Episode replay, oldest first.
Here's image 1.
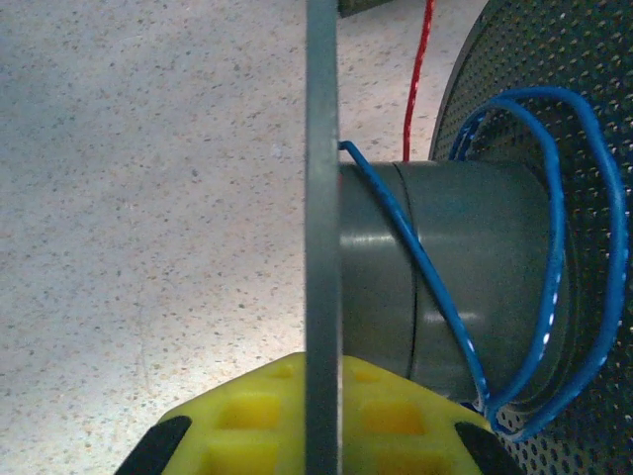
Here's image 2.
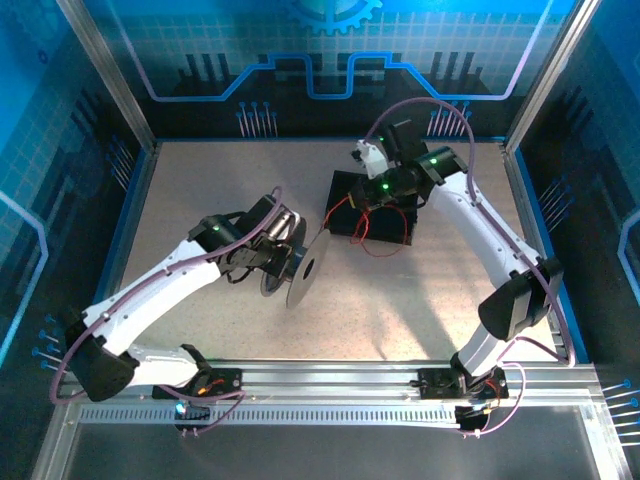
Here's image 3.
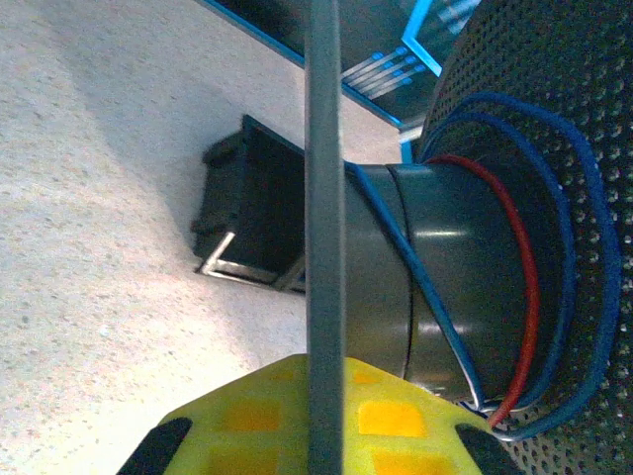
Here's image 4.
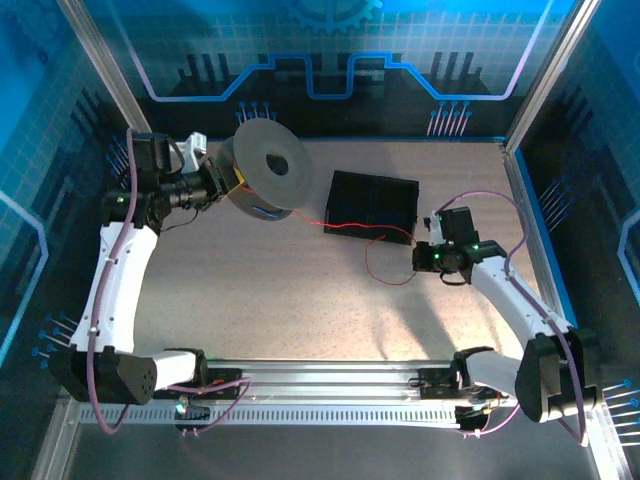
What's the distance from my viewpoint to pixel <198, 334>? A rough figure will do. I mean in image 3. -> 43 centimeters
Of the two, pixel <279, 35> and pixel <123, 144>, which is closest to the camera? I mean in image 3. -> pixel <123, 144>
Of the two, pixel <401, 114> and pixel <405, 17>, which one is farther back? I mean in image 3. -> pixel <401, 114>
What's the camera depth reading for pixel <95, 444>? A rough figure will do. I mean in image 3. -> 34 centimeters
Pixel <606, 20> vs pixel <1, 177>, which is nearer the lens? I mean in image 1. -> pixel <606, 20>
